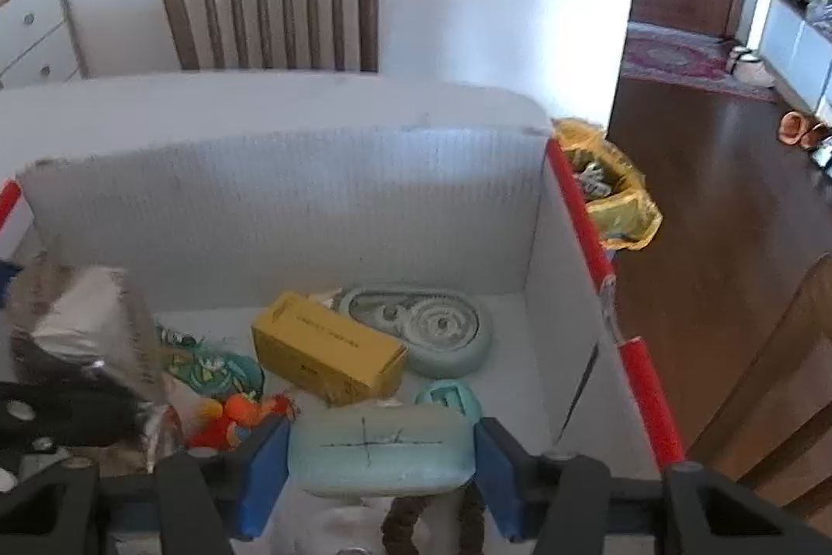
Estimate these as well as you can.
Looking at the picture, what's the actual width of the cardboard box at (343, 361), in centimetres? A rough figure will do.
~4 cm
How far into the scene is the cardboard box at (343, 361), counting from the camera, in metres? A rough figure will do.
~0.26 m
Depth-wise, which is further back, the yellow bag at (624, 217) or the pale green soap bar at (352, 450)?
the yellow bag
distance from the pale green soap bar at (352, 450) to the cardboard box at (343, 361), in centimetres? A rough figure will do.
~13 cm
